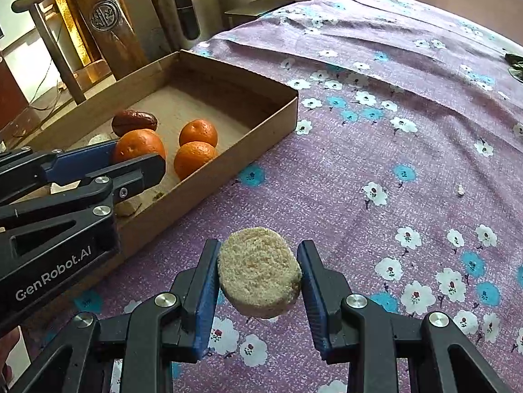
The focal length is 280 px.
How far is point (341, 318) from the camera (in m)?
0.071
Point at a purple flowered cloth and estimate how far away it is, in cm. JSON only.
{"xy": [398, 114], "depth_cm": 26.0}
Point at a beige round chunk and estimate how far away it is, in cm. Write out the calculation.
Pixel: (260, 272)
Opposite edges: (222, 290), (294, 256)
Size in the image = √((294 - 222)² + (290 - 256)²) = 80 px
Real size ≈ 2.9 cm
Distance from the camera = focal length · real size / size in the image = 280 · 2.9 / 80 = 10.2 cm
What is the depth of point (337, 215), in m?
0.195
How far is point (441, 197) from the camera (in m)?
0.187
